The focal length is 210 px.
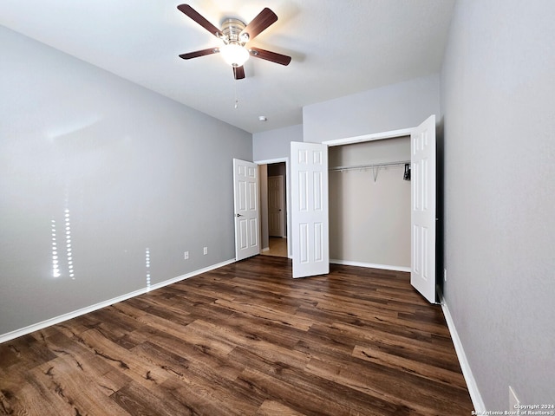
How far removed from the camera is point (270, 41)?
6.88 ft

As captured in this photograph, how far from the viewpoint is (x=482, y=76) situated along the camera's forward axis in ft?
3.69

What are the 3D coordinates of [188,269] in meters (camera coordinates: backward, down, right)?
(-3.47, 0.99, -1.44)

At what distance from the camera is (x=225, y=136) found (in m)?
4.20

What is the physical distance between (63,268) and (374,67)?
159 inches

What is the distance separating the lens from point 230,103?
11.0 feet

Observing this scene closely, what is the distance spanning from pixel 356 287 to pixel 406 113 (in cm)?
239

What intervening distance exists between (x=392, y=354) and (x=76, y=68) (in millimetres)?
4020

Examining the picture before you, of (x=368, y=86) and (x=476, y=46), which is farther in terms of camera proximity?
(x=368, y=86)

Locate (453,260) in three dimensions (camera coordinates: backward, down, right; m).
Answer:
(-1.87, 0.46, 1.53)

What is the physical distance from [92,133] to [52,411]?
2.46 meters

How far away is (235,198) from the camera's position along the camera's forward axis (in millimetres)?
4293

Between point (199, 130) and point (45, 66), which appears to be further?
point (199, 130)

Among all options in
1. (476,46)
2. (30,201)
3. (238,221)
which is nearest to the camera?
(476,46)

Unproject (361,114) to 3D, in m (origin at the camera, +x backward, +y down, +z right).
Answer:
(-3.11, -1.35, 1.21)

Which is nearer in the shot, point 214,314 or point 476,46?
point 476,46

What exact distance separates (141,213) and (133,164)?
0.65m

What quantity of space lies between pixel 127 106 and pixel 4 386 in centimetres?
280

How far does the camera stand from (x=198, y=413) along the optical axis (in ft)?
3.88

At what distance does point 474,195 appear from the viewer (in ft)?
4.12

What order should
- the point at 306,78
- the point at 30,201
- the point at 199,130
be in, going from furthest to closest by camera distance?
the point at 199,130, the point at 306,78, the point at 30,201

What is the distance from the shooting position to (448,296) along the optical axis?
79.6 inches

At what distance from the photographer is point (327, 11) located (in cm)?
177
